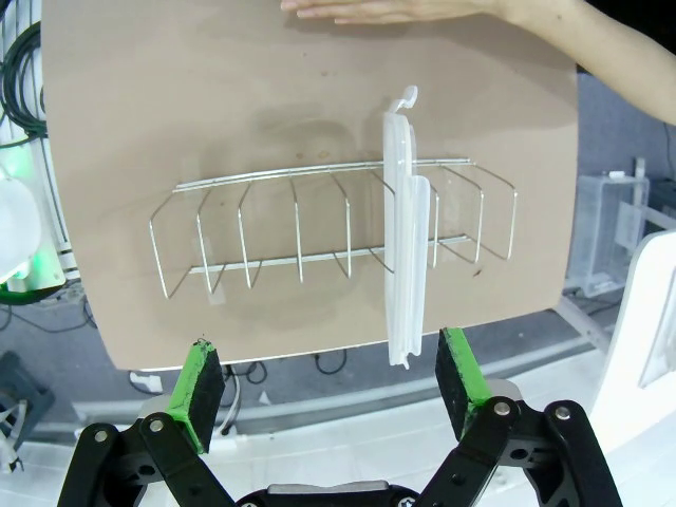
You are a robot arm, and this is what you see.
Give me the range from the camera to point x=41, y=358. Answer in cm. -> approximately 132.6 cm
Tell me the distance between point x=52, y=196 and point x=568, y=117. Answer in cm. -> approximately 69.7 cm
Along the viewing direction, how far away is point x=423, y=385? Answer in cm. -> approximately 166.1 cm
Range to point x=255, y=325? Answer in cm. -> approximately 41.8 cm
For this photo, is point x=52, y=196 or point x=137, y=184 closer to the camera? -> point x=137, y=184
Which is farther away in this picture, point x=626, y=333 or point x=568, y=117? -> point x=626, y=333
